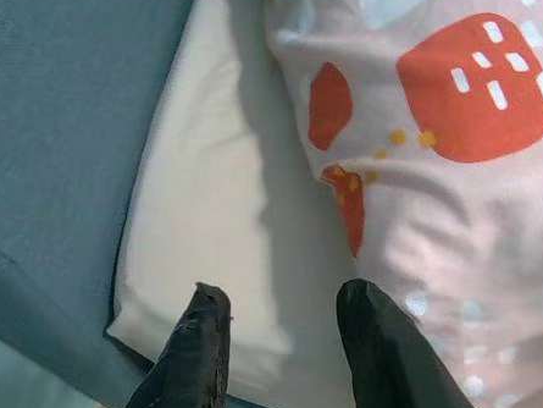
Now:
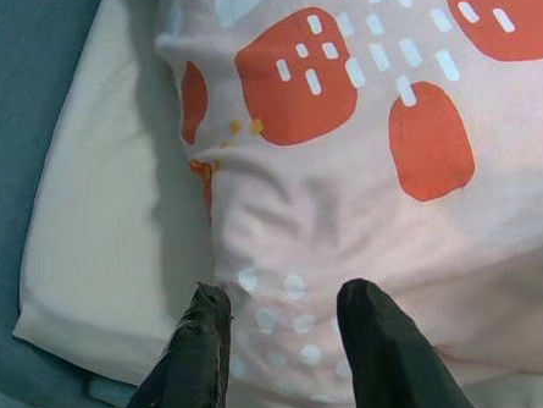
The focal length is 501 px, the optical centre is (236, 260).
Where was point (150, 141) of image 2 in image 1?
[255, 141]
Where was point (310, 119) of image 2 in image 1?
[494, 135]
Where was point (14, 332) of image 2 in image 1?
[108, 331]
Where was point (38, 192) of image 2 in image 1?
[136, 187]
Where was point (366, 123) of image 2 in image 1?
out of view
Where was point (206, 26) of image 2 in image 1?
[348, 26]
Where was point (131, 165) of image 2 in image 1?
[235, 165]
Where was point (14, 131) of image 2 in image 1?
[120, 123]
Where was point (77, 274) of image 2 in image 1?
[180, 275]
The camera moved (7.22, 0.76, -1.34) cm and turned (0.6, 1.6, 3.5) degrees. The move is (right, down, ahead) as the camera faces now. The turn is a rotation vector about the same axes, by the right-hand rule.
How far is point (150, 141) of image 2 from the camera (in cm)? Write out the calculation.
In image 1: (255, 141)
Lens distortion: small
With the camera's turn undone = (255, 141) rotated by (-0.6, -1.6, -3.5) degrees = (234, 146)
Parallax in x = 234 - 150 = 84 px
Pixels from centre = 234 - 236 = -2 px
Depth = (focal length * move right - pixels from centre * move ahead) / parallax = (501 * 7.22 - (-2) * (-1.34)) / 84 = (3617.22 - 2.68) / 84 = 3614.54 / 84 = 43.0 cm
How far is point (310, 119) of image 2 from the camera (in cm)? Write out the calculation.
In image 1: (494, 135)
Lens distortion: small
With the camera's turn undone = (494, 135) rotated by (-0.6, -1.6, -3.5) degrees = (468, 127)
Parallax in x = 468 - 310 = 158 px
Pixels from centre = 468 - 236 = 232 px
Depth = (focal length * move right - pixels from centre * move ahead) / parallax = (501 * 7.22 - 232 * (-1.34)) / 158 = (3617.22 - (-310.88)) / 158 = 3928.1 / 158 = 24.9 cm
